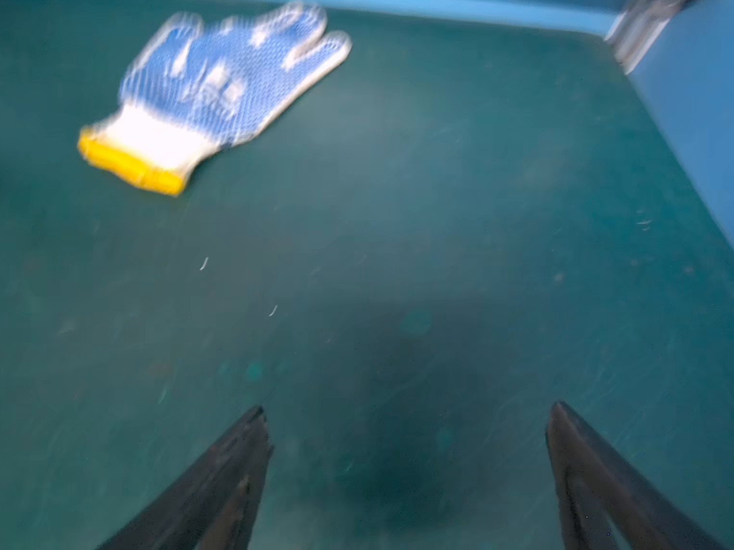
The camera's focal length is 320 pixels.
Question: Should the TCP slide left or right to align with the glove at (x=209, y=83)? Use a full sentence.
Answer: To reach the glove at (x=209, y=83), the hand has to go left.

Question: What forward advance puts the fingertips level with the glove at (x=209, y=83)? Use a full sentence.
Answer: Depth-wise, along the approach, the glove at (x=209, y=83) lies in front of the fingers by 20.7 cm.

